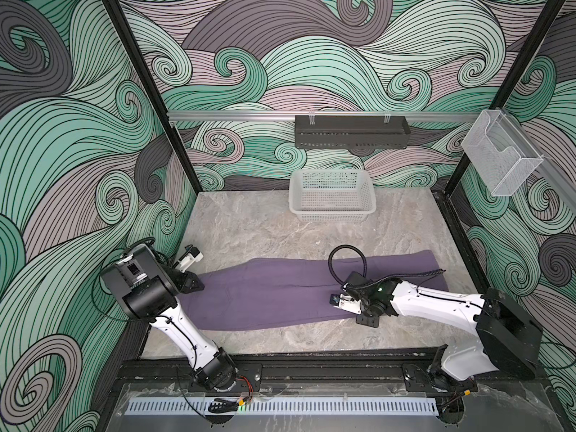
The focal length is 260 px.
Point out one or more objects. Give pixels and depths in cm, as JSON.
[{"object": "white slotted cable duct", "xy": [389, 409], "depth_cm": 70.4}, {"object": "white perforated plastic basket", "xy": [314, 195], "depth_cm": 121.9}]
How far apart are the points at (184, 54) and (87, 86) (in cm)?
29.7
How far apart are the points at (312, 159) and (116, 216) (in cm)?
72.9
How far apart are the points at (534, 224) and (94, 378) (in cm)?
131.2
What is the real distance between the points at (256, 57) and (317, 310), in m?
0.846
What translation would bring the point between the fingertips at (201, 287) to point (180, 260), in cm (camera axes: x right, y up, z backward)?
-3.5, 10.9, 7.3
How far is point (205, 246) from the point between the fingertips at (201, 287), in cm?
18.1
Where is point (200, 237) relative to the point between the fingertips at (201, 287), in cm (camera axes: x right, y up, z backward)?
-7.2, 16.1, -15.9
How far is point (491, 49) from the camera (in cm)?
81.8
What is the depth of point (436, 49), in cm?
82.6
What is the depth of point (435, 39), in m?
0.804
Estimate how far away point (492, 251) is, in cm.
98.5
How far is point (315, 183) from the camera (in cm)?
121.8
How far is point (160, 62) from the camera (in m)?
0.846
